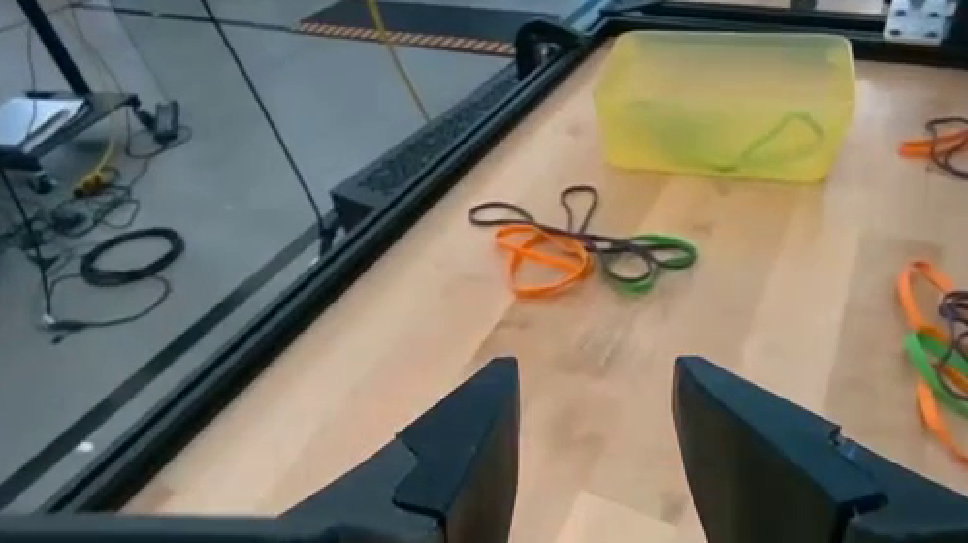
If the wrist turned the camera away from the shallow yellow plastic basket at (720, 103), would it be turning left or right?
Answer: left
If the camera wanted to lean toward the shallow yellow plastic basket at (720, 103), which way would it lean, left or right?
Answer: right
